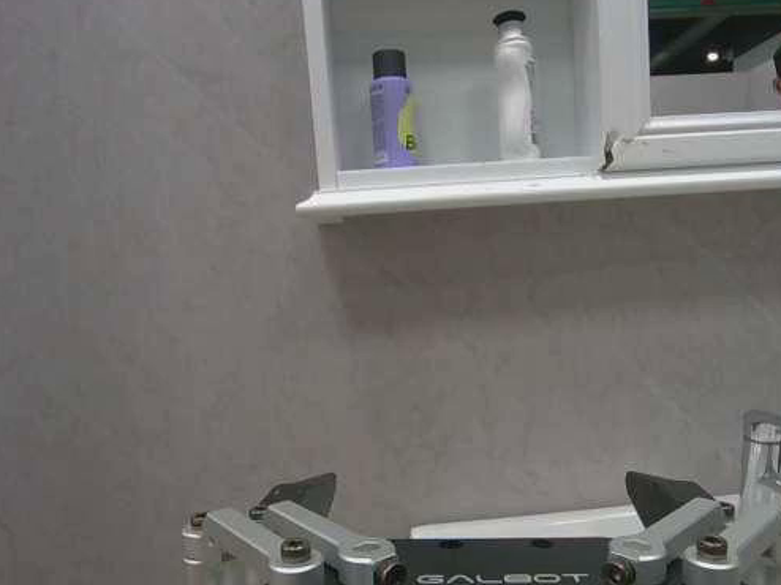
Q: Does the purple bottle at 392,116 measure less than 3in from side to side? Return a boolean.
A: True
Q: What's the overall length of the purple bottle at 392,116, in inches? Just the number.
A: 5
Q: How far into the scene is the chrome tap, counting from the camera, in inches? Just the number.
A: 26
